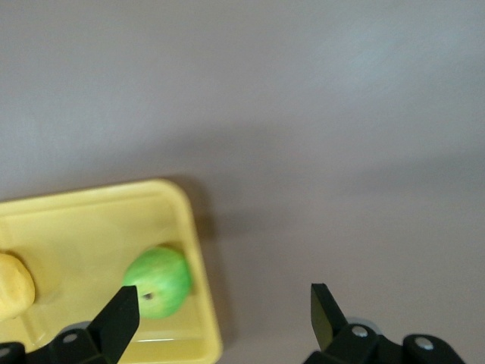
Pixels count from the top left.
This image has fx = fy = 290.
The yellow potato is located 37.9 centimetres from the end effector's fingertips.
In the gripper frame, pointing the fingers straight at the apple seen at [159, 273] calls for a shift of 8.3 centimetres to the left and 6.1 centimetres down.
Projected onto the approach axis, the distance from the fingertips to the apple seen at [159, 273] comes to 16.1 centimetres.
